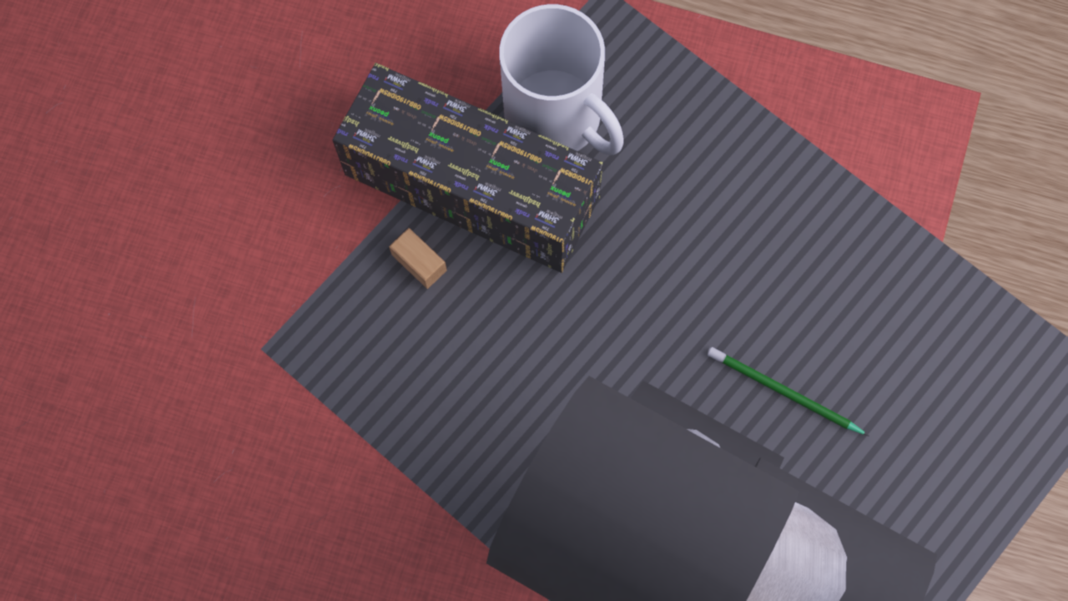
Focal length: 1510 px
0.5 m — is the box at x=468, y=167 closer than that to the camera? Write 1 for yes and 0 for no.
0
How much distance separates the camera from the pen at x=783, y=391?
1.154 m
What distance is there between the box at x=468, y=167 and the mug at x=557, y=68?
0.147 m
